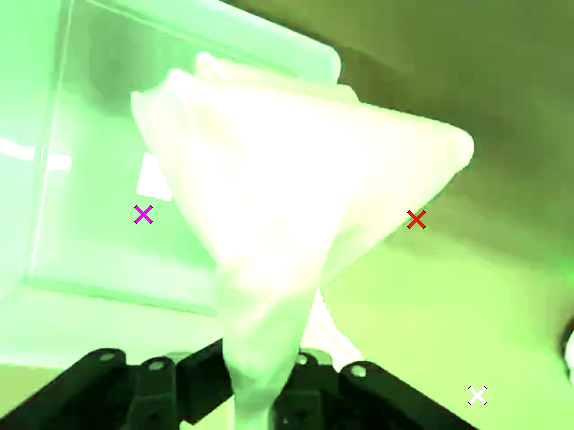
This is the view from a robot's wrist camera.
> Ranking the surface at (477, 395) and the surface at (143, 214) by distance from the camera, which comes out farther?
The surface at (477, 395)
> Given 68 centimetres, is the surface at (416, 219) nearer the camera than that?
Yes
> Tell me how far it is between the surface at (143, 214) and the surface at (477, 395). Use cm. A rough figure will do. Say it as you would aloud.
Fifty-eight centimetres
